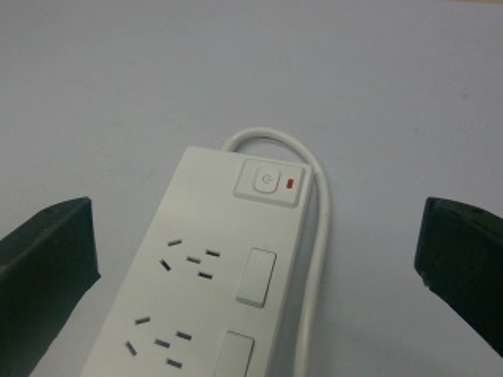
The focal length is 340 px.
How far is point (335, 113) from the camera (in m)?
0.259
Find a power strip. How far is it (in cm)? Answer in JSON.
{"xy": [192, 325], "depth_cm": 16.7}
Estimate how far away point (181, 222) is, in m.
0.200
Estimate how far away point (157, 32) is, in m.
0.362
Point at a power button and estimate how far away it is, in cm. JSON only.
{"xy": [266, 184], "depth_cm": 20.2}
